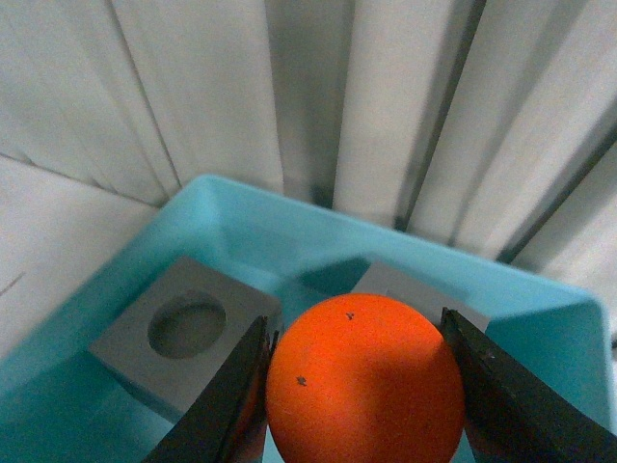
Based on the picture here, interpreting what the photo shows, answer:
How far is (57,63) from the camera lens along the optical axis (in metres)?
0.327

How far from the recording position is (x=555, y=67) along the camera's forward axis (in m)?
0.180

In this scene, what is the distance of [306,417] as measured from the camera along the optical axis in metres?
0.078

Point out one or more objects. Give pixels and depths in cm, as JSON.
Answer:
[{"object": "square-recess cube", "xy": [405, 285], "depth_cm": 27.6}]

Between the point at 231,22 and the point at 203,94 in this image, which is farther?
the point at 203,94

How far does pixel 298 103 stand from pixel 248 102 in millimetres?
37

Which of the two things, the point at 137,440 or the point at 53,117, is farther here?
the point at 53,117

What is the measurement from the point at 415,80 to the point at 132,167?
305mm

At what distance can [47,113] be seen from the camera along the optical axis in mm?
389

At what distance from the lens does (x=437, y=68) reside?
0.219 metres

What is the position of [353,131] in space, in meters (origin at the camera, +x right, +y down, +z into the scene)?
(0.029, -0.069, 0.254)

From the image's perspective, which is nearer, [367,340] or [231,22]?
[367,340]

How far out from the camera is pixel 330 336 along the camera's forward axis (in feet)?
0.282

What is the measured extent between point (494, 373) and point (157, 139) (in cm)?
34.7

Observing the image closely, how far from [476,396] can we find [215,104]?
10.91 inches

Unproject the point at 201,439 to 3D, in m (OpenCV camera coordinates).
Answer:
(-0.018, 0.033, 0.062)

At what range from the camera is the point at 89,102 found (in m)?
0.350

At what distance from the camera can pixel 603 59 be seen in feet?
0.565
